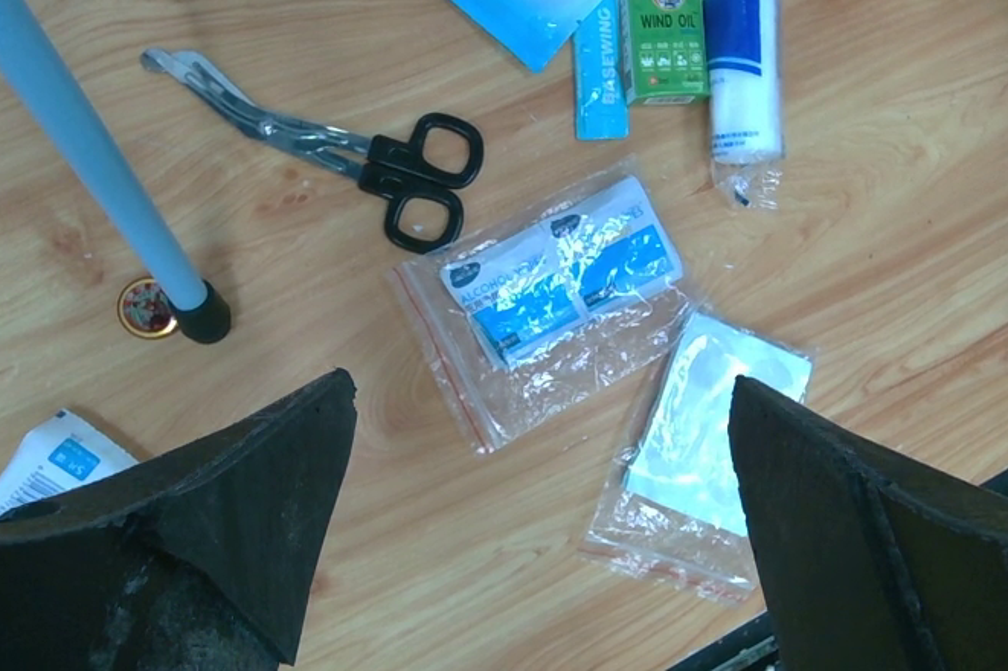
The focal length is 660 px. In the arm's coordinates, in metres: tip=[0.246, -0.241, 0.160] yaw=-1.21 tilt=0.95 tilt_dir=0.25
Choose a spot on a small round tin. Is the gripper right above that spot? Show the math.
Small round tin: at (148, 319)
Where the gripper would land: (487, 366)
Offset right in the image ≈ -0.139 m
Offset up in the image ≈ 0.018 m
Image right, in the arm's axes = (cos(yaw), sin(yaw)) = (cos(-1.21), sin(-1.21)) = (0.353, -0.936)
Image up, in the arm's axes = (-sin(yaw), cos(yaw)) = (0.936, 0.353)
Move = offset right * image right + offset up * image up = -0.139 * (0.353, -0.936) + 0.018 * (0.936, 0.353) = (-0.032, 0.136) m
New position = tip + move = (0.246, -0.241) + (-0.032, 0.136) = (0.214, -0.105) m
Distance to move = sqrt((-0.032)^2 + 0.136^2) = 0.140 m
Lined up (within 0.02 m)? 0.140 >= 0.02, so no
